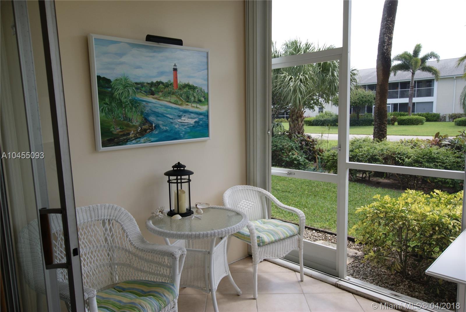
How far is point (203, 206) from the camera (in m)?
2.774
